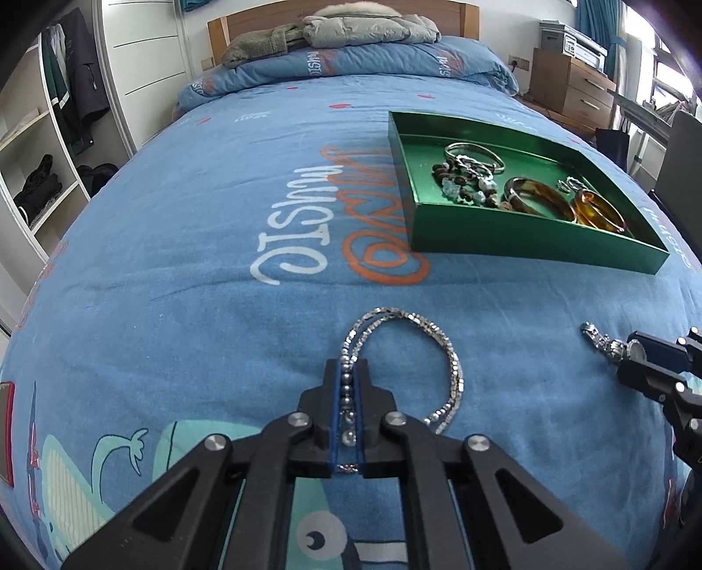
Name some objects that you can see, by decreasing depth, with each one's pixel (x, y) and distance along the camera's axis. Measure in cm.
- silver bangle: [453, 150]; 25.7 cm
- beaded bracelet: [461, 179]; 20.0 cm
- brown bangle: [514, 187]; 19.7 cm
- green tray: [434, 223]; 14.4 cm

